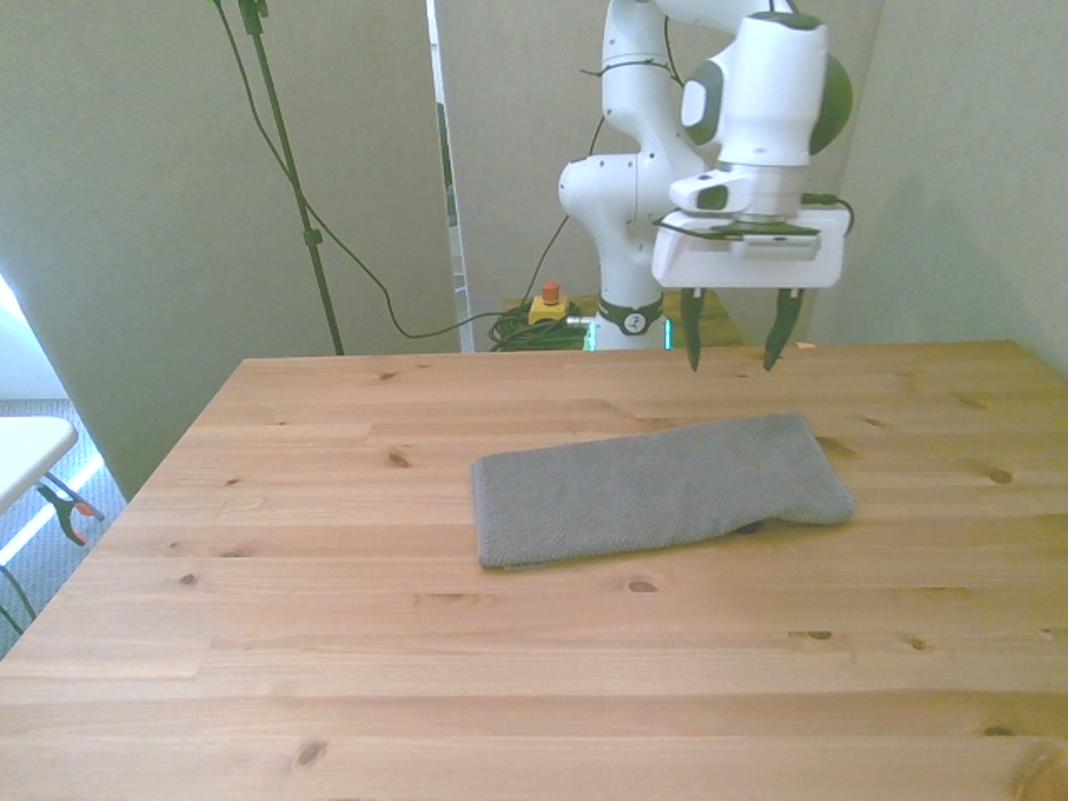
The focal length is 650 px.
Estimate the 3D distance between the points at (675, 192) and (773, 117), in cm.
11.4
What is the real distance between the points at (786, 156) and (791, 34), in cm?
10.0
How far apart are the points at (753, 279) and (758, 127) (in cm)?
15.0
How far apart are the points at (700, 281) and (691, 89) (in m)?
0.202
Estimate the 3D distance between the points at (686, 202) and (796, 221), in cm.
12.1
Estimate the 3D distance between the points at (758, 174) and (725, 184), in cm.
3.1
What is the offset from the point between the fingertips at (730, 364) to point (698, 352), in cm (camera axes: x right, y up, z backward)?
-4.2, 1.2, 2.2
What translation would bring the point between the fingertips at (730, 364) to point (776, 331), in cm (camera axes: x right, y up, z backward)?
4.4, 3.5, 2.7
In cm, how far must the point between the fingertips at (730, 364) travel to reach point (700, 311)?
8.4
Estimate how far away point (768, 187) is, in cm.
61.5
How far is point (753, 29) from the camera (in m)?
0.592
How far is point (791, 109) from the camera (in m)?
0.584
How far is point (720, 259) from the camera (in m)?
0.667
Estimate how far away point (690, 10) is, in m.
0.780
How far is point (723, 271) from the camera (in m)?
0.673
